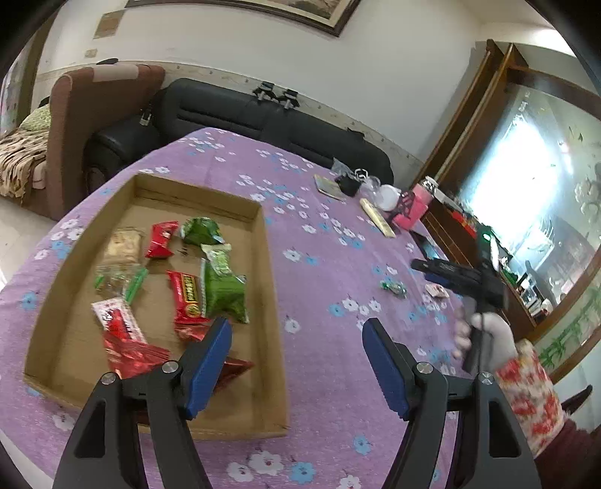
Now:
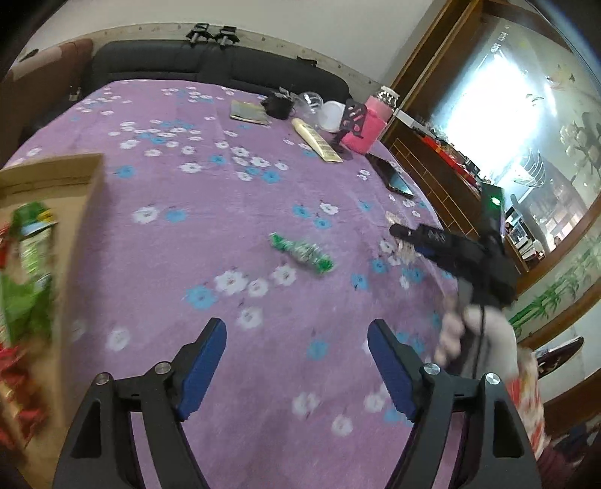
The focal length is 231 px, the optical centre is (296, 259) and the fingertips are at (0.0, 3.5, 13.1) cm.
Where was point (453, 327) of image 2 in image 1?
[463, 330]
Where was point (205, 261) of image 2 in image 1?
[335, 291]
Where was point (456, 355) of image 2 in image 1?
[468, 348]
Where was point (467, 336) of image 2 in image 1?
[473, 333]
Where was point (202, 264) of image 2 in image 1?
[334, 292]
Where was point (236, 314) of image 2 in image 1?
[356, 322]
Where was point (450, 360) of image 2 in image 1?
[465, 352]
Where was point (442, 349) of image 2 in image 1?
[458, 346]
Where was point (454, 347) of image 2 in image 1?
[466, 343]
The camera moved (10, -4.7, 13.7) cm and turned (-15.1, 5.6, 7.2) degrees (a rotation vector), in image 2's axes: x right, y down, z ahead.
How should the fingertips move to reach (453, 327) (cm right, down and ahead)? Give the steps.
In image 1: (463, 330)
Lens distortion: too large to triangulate
Depth by eye ≈ 18.3 cm
Right of the camera ≈ 15.5 cm
Down from the camera ≈ 6.7 cm
Offset = (right, down, depth) - fingertips = (15.5, 6.7, 18.3) - (0.0, 3.5, 13.1) = (15.5, 3.2, 5.2) cm
If I closed now, would that point be between the fingertips? no
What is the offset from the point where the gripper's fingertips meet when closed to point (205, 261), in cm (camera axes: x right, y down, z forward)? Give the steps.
In image 1: (335, 291)
Lens distortion: small
Corrected for the turn = (335, 291) rotated by (15.1, -5.6, -7.2) degrees = (312, 226)
Parallax in x = 312 - 205 = 107 px
Pixels from centre = 312 - 296 = 16 px
Depth = (focal length * move right - pixels from centre * move ahead) / parallax = (231 * 10 - 16 * 13.7) / 107 = (2310 - 219.2) / 107 = 2090.8 / 107 = 19.5 cm
Right of the camera ≈ -8.2 cm
Down from the camera ≈ 0.2 cm
Offset = (right, down, depth) - fingertips = (-8.2, 0.2, 19.5) - (0.0, 3.5, 13.1) = (-8.2, -3.3, 6.4) cm
If I closed now, would that point be between the fingertips? no
